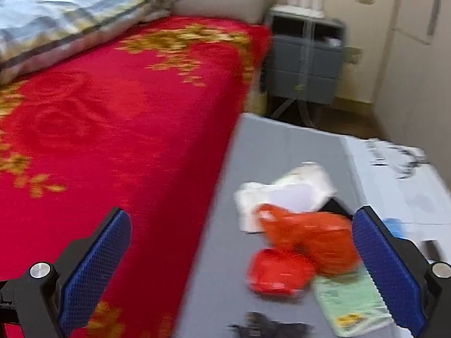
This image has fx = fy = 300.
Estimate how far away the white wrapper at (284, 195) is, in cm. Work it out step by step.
Physical span ≈ 14.0 cm
Endpoints: (238, 212), (331, 180)
Span in the image = √((331 − 238)² + (212 − 180)²) = 98 px
Depth = focal length × physical span / span in the image = 300 × 14.0 / 98 = 42.9 cm
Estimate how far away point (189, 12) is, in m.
1.160
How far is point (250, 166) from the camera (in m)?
0.521
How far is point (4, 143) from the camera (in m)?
0.257
